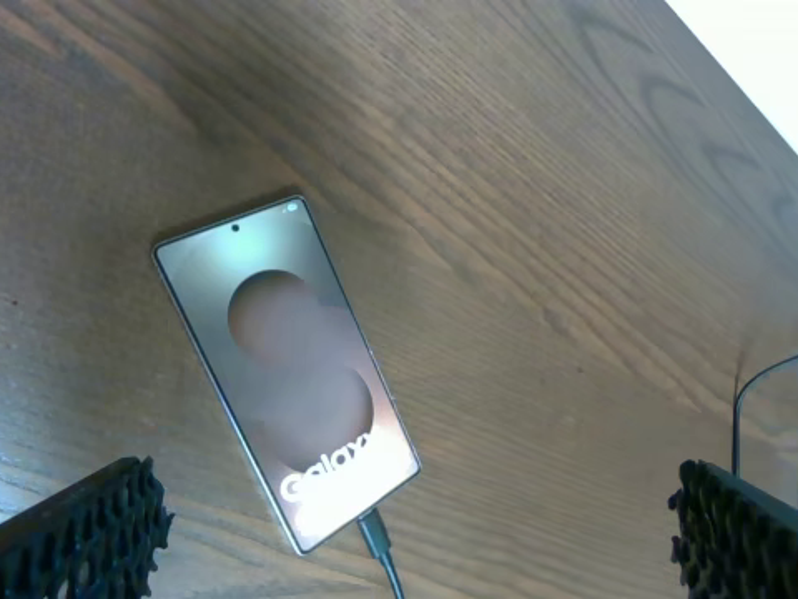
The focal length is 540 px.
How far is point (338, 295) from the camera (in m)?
0.281
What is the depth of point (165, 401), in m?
0.240
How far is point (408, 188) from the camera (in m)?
0.324
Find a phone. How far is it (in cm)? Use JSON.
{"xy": [248, 272], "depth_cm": 25.7}
